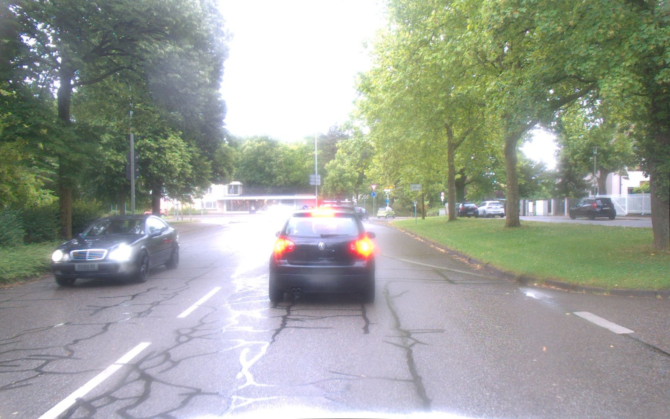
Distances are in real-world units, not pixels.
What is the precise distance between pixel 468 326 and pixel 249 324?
2.91 metres

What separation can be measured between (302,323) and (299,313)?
79cm

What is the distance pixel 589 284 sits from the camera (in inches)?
434

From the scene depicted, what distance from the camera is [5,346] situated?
6447 mm

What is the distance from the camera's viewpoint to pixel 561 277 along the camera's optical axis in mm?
11761

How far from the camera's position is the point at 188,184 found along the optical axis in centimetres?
4695

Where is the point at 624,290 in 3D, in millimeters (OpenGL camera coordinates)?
(5244, -1483, -10417)

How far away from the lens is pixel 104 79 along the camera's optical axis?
65.9 ft

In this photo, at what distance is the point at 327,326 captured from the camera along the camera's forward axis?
27.4ft

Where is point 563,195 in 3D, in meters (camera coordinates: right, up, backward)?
(22.45, 1.01, -56.83)

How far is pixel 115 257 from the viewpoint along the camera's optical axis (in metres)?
11.9

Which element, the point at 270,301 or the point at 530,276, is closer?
the point at 270,301

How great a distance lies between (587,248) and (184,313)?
1174 cm

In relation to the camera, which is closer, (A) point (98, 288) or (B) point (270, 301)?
(B) point (270, 301)

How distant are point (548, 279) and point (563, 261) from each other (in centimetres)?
187

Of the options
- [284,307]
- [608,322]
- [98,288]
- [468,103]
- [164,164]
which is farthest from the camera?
[164,164]

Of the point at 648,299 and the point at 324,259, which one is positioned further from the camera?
the point at 648,299

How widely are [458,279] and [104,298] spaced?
7.25 metres

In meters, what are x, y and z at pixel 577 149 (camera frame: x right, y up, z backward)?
(20.78, 4.73, -49.51)

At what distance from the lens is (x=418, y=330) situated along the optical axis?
717cm

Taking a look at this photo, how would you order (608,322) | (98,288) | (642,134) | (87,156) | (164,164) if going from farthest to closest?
(164,164) > (87,156) > (642,134) > (98,288) > (608,322)

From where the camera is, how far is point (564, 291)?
10970 mm

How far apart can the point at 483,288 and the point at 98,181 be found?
3488cm
